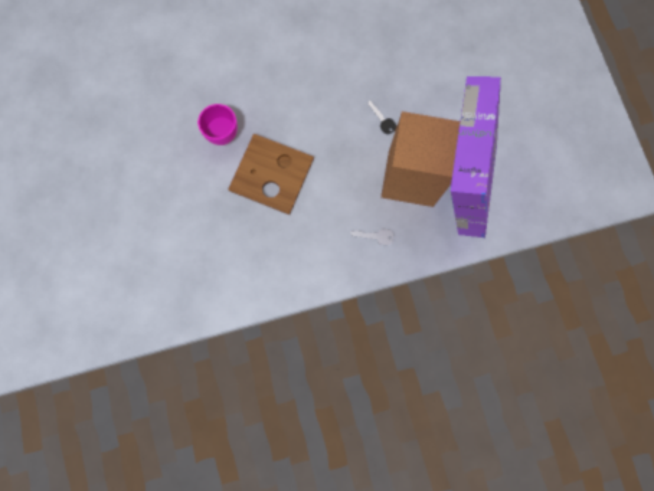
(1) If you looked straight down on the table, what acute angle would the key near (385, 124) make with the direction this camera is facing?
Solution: About 37°
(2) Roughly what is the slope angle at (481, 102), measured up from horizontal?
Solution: About 16°
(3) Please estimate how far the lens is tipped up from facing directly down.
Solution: About 10°
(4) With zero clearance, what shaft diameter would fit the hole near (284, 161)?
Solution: About 2 cm
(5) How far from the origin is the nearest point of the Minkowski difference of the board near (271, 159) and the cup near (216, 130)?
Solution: About 2 cm
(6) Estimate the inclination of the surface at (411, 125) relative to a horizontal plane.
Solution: About 0°
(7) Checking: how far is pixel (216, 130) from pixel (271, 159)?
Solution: About 8 cm
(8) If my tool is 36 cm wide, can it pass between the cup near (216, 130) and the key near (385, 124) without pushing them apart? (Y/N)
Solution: N
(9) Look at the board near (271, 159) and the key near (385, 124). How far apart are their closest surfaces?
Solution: About 9 cm
